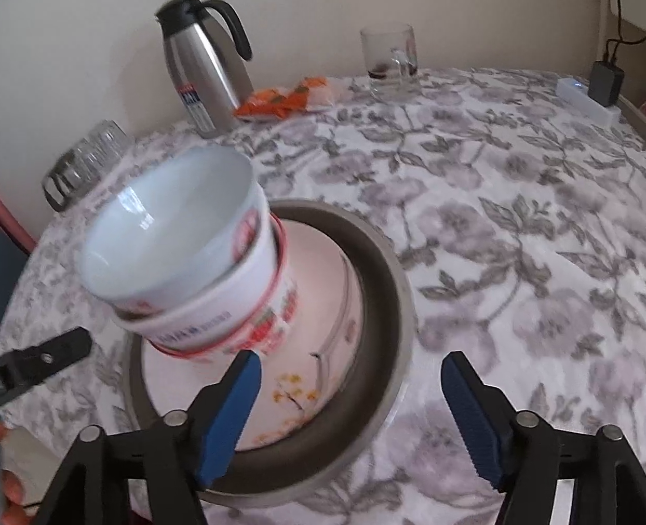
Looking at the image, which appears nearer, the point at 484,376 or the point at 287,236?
the point at 484,376

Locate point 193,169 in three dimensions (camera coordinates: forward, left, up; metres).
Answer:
(0.188, 0.084, 0.060)

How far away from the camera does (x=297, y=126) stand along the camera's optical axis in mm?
455

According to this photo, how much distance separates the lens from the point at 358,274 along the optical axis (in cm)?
20.9

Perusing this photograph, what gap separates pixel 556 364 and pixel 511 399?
4.6cm

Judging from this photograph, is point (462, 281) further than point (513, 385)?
Yes

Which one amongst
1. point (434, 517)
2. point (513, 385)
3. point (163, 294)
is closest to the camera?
point (163, 294)

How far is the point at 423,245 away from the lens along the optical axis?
27.7 centimetres

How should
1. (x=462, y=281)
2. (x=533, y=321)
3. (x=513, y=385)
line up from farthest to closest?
(x=462, y=281) → (x=533, y=321) → (x=513, y=385)

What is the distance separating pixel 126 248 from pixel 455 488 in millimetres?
260

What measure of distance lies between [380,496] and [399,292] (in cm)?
14.0

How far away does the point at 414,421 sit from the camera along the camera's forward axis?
0.195 m

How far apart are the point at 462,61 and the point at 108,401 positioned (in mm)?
765

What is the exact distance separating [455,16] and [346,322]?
0.575 meters

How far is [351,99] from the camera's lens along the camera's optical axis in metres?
0.468

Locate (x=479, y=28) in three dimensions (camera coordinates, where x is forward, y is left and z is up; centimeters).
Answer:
(42.1, -27.7, 43.9)

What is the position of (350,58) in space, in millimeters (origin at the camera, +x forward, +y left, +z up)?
(526, -46, 394)

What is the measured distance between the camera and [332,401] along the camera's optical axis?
162 mm

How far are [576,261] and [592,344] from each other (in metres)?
0.079

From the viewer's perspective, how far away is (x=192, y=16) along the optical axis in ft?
1.192

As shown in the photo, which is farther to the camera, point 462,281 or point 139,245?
point 462,281

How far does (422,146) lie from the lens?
13.92 inches

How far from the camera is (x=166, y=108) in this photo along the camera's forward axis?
0.640 m
